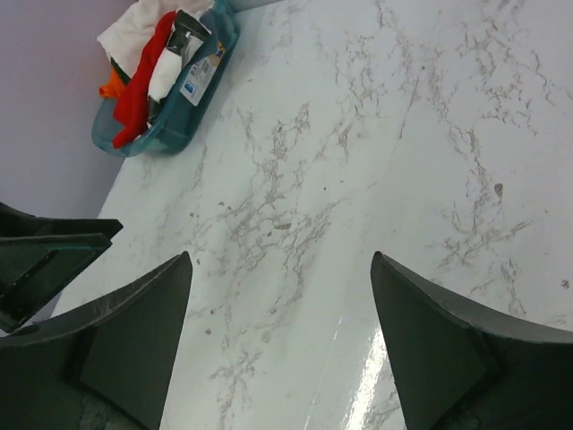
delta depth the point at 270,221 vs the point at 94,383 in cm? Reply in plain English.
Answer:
38.5 centimetres behind.
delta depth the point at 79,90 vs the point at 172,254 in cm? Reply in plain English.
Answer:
15.4 centimetres behind.
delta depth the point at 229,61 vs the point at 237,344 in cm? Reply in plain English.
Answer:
23.7 centimetres behind.
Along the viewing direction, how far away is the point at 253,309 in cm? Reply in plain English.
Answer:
It's roughly 42.6 centimetres from the lens.
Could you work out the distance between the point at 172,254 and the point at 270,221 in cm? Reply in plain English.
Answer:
Around 18.9 centimetres.
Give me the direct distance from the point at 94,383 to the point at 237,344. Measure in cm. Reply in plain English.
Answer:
Somewhere around 36.6 centimetres.
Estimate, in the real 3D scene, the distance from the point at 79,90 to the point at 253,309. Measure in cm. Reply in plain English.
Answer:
It's about 59.6 centimetres.
